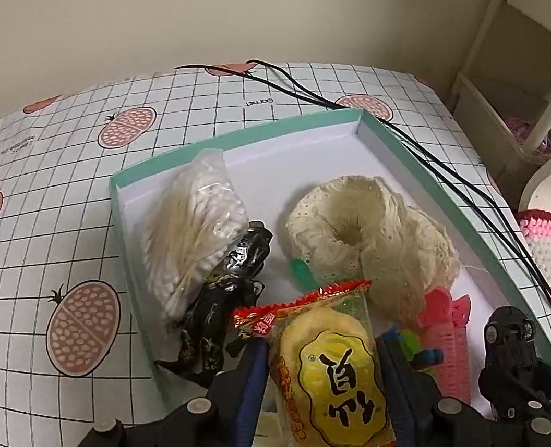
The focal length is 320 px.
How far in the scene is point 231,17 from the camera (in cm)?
37.7

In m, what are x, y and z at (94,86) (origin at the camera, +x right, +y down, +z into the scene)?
(-0.261, -0.200, 0.374)

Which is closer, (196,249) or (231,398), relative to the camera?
(231,398)

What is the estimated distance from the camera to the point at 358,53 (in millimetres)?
432

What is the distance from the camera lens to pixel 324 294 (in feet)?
0.38

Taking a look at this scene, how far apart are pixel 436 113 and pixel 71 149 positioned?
0.43 m

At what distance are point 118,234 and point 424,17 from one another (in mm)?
484

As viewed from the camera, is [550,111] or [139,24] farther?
[139,24]

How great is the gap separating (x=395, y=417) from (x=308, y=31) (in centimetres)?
46.7

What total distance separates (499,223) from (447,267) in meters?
0.11

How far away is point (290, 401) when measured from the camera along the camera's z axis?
0.317 feet

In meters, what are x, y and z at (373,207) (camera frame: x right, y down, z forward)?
(0.060, -0.010, 0.190)

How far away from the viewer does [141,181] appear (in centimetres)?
24.1

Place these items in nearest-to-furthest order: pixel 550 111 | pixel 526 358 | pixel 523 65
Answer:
pixel 526 358 < pixel 550 111 < pixel 523 65

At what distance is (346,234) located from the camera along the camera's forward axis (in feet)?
0.70

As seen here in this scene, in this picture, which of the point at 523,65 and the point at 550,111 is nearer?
the point at 550,111

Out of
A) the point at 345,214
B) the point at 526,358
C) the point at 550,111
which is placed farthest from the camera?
the point at 550,111

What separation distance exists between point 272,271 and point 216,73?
29.2 centimetres

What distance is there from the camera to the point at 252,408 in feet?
0.27

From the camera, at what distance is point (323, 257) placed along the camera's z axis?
0.19 m

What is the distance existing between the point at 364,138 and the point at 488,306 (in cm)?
19.0

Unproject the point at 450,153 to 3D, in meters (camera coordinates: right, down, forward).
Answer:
(0.185, -0.082, 0.305)

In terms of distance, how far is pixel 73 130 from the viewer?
0.32m
